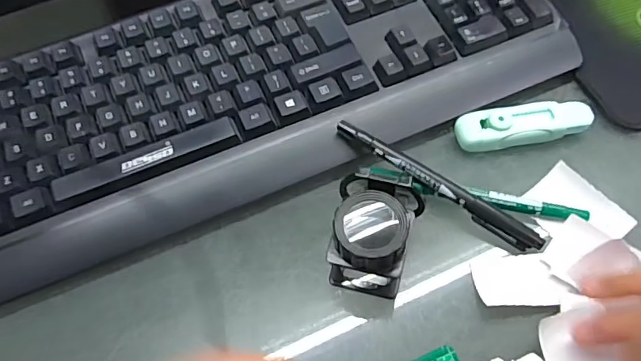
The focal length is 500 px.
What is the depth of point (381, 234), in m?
0.26
